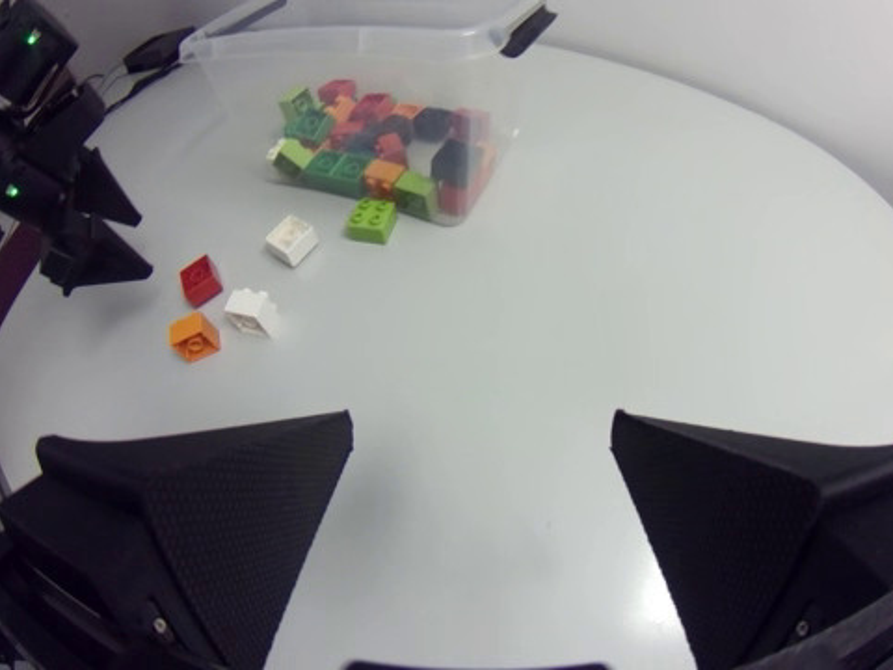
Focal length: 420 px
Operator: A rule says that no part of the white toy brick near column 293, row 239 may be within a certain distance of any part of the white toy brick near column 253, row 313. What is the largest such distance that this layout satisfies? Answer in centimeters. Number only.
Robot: 4.0
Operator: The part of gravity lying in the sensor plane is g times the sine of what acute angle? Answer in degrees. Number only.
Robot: 29
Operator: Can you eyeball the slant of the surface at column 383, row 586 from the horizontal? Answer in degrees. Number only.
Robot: 0
